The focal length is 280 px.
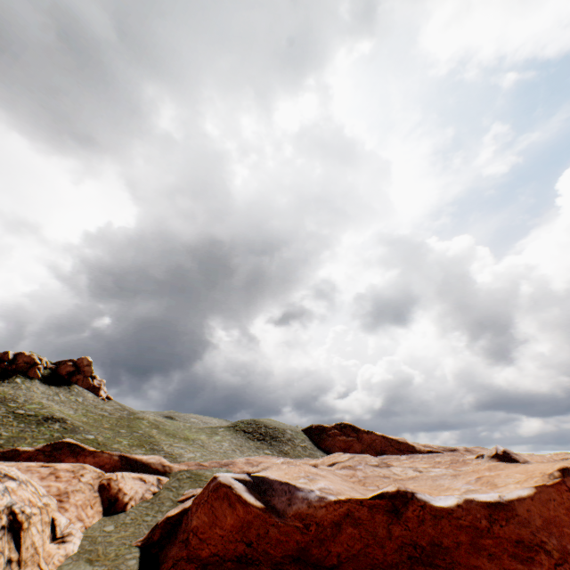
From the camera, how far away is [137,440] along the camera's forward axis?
4159 cm

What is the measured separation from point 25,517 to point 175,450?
88.6 feet

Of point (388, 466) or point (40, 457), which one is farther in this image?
point (40, 457)

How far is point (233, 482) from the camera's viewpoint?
1764 cm

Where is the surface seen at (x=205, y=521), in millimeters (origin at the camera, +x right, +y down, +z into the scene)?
(-4689, 13910, 16766)

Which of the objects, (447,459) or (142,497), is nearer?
(142,497)

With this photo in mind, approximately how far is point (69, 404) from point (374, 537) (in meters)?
58.0

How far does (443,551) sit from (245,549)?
1046cm

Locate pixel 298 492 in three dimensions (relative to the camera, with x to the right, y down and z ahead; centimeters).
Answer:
(81, 1220, 1672)

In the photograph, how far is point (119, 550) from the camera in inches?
728

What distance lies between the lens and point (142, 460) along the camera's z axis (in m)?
30.9

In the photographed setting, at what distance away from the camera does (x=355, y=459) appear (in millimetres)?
26078

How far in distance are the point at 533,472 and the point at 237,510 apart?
17.4 m

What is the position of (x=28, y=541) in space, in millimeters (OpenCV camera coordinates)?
(-13582, 13582, 15117)

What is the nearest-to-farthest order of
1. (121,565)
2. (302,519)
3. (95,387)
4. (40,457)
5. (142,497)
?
(302,519)
(121,565)
(142,497)
(40,457)
(95,387)

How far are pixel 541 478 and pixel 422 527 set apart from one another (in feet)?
22.7

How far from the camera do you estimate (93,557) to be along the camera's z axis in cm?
1755

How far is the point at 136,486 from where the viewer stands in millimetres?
25875

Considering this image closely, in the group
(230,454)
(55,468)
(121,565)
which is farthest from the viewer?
(230,454)

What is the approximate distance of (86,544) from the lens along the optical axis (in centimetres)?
1875

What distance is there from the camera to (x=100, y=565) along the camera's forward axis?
669 inches

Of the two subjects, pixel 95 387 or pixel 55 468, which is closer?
pixel 55 468

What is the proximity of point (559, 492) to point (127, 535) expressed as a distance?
87.7ft
